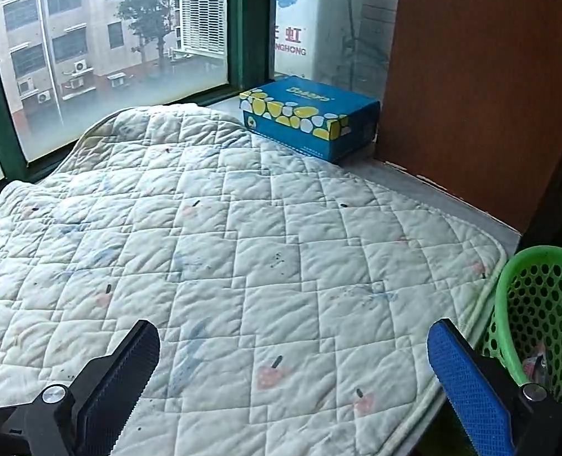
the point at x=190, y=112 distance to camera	65.7 cm
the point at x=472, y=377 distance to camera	7.7 cm
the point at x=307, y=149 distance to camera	57.7 cm
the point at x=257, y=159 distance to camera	57.2 cm
